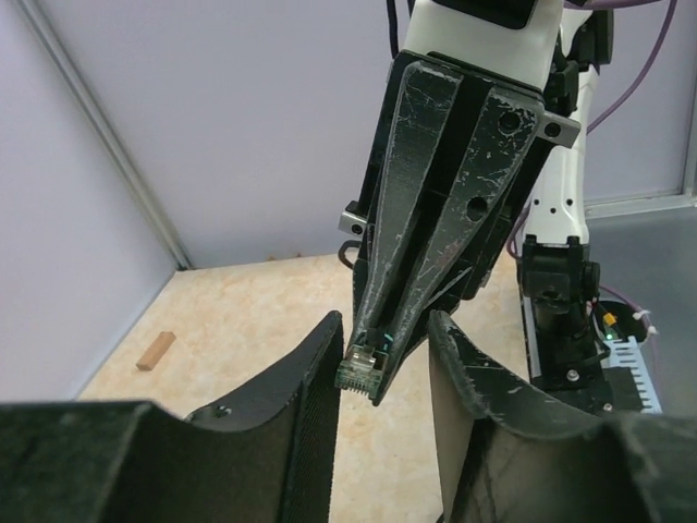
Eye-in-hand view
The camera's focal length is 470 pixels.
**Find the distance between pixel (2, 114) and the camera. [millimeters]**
768 mm

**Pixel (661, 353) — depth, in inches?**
20.9 in

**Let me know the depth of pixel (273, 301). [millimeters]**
854 mm

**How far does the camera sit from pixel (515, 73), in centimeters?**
16.9 cm

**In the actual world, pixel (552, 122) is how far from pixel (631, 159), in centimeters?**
70.9 cm

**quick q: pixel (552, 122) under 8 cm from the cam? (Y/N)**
N

